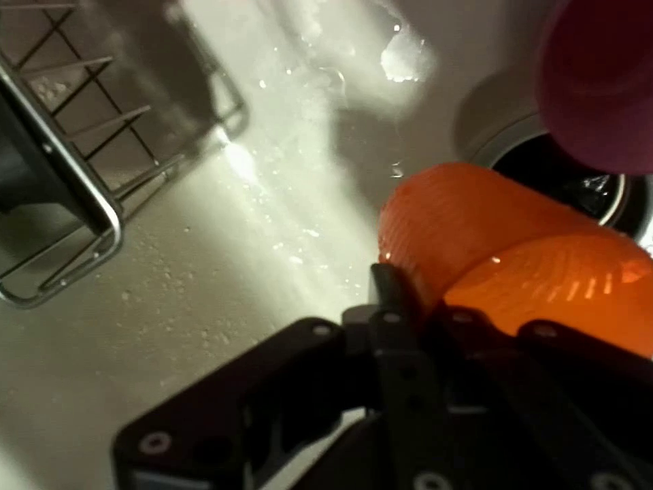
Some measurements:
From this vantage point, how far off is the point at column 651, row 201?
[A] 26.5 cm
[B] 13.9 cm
[A] 26.5 cm
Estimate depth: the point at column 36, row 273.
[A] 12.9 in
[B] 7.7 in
[B] 7.7 in
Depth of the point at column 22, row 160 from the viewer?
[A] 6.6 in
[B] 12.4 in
[A] 6.6 in
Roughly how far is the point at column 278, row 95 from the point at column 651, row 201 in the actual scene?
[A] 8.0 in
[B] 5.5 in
[A] 8.0 in
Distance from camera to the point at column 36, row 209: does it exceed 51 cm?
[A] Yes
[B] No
[B] No
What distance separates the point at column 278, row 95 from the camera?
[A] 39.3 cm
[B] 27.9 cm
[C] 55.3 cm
[B] 27.9 cm
